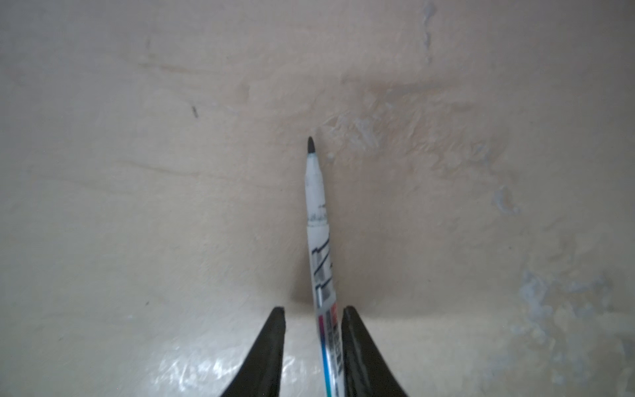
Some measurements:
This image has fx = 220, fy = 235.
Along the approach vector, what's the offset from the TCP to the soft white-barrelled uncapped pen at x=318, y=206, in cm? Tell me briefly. Approximately 2.6 centimetres.
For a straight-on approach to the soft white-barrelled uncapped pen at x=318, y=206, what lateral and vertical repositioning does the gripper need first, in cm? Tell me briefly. About 0.1 centimetres to the right and 3.9 centimetres up.
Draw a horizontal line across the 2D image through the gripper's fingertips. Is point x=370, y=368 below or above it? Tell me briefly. Point x=370, y=368 appears below the gripper's fingertips in the 2D image.
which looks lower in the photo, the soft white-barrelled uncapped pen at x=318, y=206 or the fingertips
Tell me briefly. In the photo, the fingertips appear lower than the soft white-barrelled uncapped pen at x=318, y=206.
